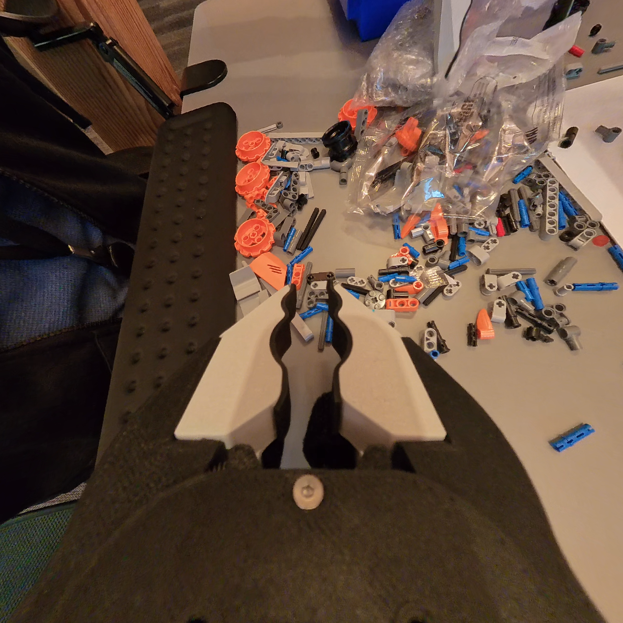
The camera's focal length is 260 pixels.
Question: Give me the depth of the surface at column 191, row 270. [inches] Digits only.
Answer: 8.7

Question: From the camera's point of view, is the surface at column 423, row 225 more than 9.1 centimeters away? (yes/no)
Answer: yes

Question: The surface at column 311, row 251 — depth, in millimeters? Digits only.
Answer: 234

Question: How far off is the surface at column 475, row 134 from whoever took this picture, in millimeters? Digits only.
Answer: 229

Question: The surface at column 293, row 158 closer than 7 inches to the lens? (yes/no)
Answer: no

